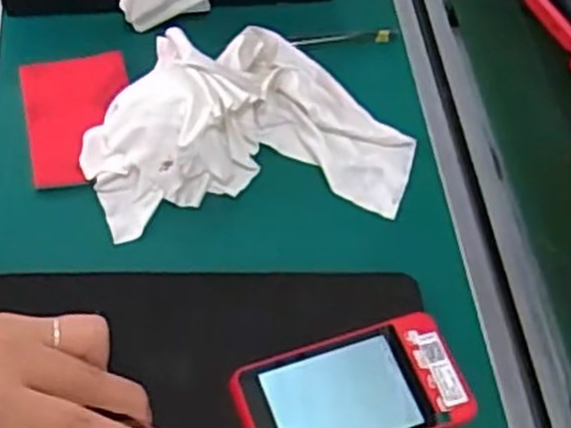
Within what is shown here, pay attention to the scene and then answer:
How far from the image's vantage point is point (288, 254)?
1.582 feet

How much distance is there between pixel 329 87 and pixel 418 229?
0.372 ft

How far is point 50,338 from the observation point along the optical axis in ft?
1.218

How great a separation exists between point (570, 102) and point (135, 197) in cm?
32.6

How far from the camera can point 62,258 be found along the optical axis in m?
0.453

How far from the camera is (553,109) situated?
0.592m

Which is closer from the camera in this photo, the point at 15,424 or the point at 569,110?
the point at 15,424

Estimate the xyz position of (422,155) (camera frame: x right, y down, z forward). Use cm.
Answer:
(9.1, -4.0, 54.3)

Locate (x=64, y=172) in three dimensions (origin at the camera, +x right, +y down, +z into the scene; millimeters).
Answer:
(-140, -26, 479)

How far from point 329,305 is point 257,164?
0.107m

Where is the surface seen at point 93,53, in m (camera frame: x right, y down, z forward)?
(-0.134, -0.112, 0.528)

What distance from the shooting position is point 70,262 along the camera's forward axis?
0.454 m

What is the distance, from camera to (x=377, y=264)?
1.607 ft

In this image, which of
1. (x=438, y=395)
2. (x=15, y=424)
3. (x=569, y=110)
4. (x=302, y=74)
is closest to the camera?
(x=15, y=424)

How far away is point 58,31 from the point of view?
530 mm

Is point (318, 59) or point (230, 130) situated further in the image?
point (318, 59)

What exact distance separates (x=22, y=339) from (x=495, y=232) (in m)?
0.306

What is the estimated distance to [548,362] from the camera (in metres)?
0.481

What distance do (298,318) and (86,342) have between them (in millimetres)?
128

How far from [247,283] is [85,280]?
9.5cm

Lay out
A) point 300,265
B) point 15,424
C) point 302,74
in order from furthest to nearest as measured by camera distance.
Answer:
point 302,74 > point 300,265 > point 15,424

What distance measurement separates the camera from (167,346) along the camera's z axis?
1.410ft

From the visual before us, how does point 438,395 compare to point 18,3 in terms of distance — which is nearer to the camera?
point 438,395
